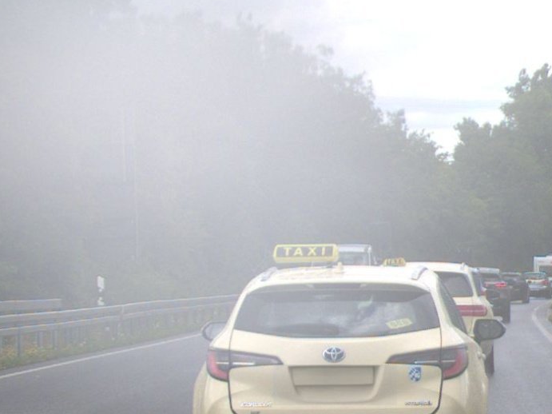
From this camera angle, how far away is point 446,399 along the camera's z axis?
15436 mm

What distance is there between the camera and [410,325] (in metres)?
15.6

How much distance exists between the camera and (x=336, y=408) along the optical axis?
15.4 meters

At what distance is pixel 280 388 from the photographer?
15491 mm

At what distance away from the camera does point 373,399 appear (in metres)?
15.5

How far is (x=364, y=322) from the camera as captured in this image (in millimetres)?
16200
